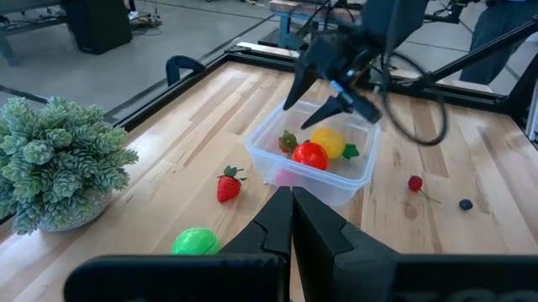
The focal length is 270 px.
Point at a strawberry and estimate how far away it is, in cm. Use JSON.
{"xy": [229, 185], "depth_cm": 36.5}
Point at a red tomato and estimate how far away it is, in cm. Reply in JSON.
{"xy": [308, 155], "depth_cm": 38.6}
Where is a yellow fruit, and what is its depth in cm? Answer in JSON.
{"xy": [325, 137], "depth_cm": 42.9}
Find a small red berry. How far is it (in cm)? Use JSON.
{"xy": [415, 180], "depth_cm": 40.7}
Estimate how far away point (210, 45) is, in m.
3.533
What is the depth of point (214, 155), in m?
0.447
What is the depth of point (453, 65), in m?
0.603
